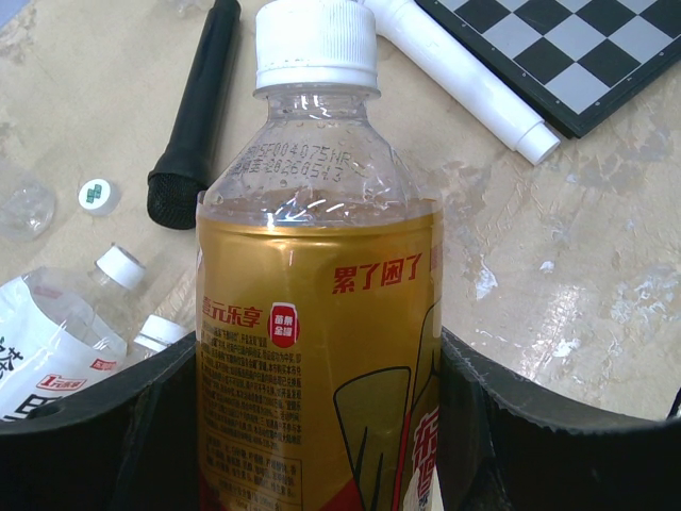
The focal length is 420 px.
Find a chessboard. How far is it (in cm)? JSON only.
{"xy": [576, 58], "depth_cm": 33.1}
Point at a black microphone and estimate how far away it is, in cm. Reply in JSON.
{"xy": [181, 175], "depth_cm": 30.5}
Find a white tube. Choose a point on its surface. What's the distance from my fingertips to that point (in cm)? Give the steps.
Where the fingertips would meet: at (324, 327), depth ≈ 14.8 cm
White tube: at (402, 23), depth ≈ 34.5 cm
Ahead = object depth - fingertip depth = 34.5 - 14.8 = 19.7 cm
Right of the fingertips ≈ 5.5 cm
Down from the fingertips ≈ -22.1 cm
Straight-line distance = sqrt(ahead^2 + right^2 + down^2) = sqrt(19.7^2 + 5.5^2 + (-22.1)^2) = 30.1 cm
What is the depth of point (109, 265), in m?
0.279
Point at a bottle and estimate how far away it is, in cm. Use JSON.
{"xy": [320, 277], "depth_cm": 8.3}
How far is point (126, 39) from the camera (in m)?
0.417
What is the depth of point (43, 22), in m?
0.438
